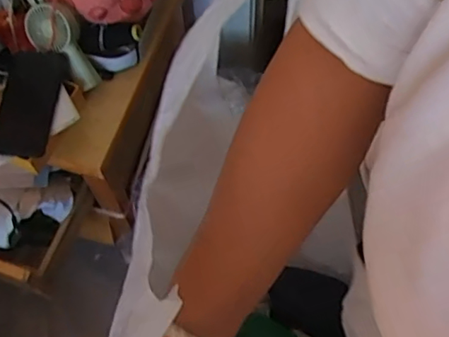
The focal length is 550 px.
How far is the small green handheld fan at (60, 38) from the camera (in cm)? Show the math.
Edge pixels: (25, 15), (101, 81)
Real span ≈ 15.2 cm
Span in the image = sqrt((101 - 25)^2 + (81 - 15)^2) = 101 px
Distance from the camera = focal length * real span / span in the image = 550 * 15.2 / 101 = 82.8 cm
